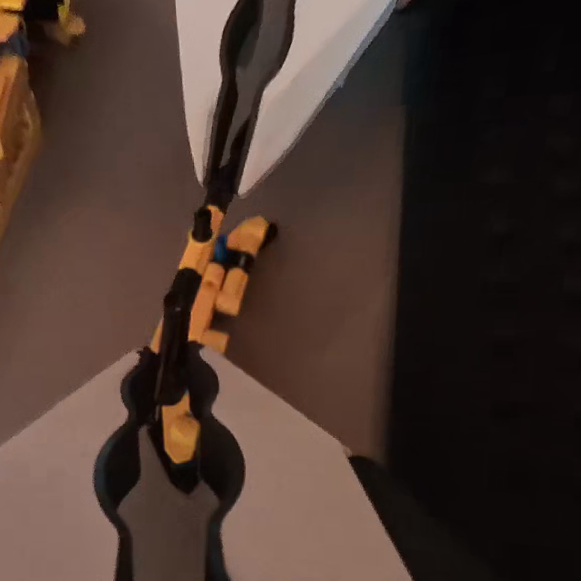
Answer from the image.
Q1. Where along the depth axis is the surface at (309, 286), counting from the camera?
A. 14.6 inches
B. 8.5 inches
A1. B

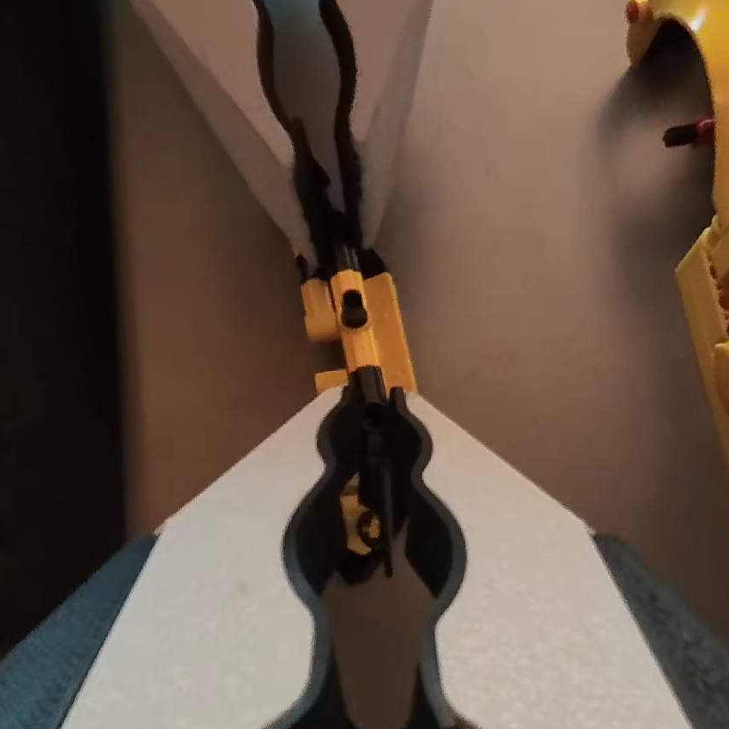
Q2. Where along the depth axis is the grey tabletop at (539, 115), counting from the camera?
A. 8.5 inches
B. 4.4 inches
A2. A

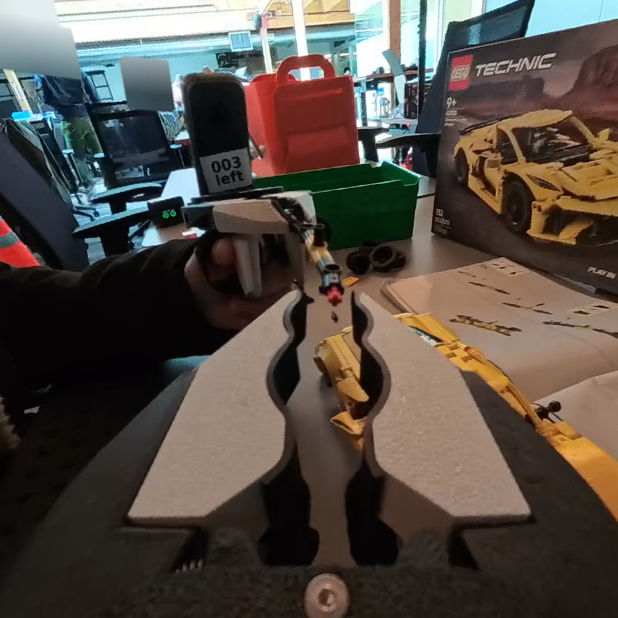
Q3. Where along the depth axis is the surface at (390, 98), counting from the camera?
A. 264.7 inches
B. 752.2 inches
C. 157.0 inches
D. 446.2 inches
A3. C

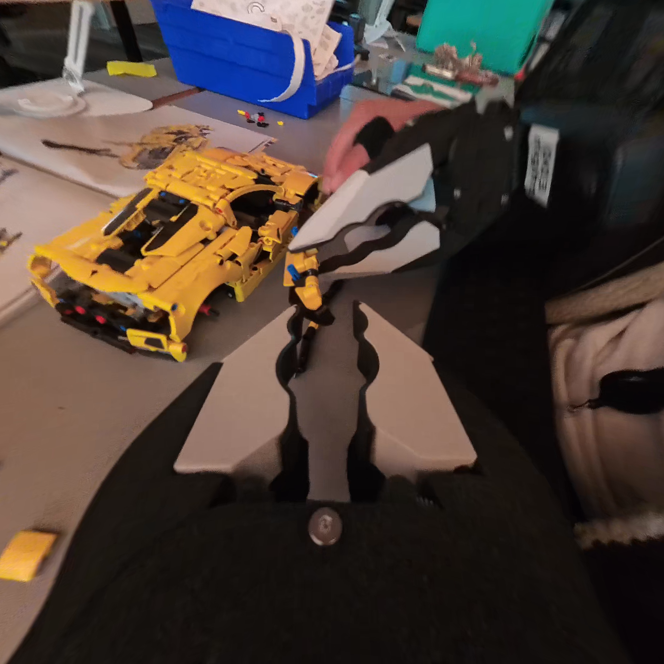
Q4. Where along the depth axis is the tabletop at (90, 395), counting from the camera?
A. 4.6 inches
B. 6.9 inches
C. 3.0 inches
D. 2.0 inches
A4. B

